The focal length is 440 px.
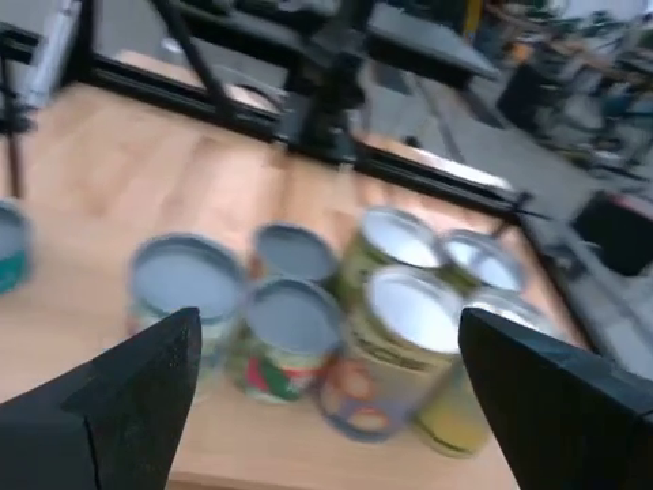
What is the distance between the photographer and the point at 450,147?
132.47 inches

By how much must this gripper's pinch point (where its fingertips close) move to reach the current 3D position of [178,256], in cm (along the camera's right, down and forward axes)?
(-8.8, -1.2, 14.0)

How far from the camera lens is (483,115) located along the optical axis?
4.437m

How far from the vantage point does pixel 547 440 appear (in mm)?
79

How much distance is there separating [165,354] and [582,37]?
5.421 metres

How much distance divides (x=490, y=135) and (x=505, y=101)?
1045 mm

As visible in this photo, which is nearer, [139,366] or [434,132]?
[139,366]

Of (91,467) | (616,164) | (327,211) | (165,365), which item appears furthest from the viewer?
(616,164)

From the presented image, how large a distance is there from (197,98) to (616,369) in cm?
68.5

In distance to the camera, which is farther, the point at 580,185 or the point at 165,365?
the point at 580,185

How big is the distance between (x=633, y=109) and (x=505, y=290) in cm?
512.0

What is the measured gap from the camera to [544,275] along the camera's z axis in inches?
25.90

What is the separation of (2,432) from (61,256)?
0.316 m

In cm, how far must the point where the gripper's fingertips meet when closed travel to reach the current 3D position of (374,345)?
14.5

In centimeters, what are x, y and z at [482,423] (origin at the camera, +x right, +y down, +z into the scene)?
(9.8, 11.3, 28.4)

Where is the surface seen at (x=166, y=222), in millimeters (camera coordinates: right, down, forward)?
(-167, -23, 449)

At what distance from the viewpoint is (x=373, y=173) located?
2.329 feet

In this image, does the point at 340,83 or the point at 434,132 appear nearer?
the point at 340,83

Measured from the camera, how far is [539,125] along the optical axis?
4.602m

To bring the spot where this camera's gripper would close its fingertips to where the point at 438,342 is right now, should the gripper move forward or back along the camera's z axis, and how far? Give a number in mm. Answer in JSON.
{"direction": "forward", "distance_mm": 134}

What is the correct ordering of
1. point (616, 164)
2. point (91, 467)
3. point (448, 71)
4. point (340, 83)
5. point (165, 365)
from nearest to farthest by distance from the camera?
1. point (91, 467)
2. point (165, 365)
3. point (340, 83)
4. point (448, 71)
5. point (616, 164)

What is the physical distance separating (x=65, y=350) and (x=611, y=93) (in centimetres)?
537.2

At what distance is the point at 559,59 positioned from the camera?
180.28 inches

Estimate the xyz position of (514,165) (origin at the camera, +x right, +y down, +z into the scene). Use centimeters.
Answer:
(147.7, -62.6, 358.1)

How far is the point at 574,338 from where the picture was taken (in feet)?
1.831

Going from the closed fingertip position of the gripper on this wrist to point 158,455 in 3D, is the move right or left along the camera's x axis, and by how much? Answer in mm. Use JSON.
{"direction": "left", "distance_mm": 34}

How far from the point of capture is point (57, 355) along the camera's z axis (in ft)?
0.821
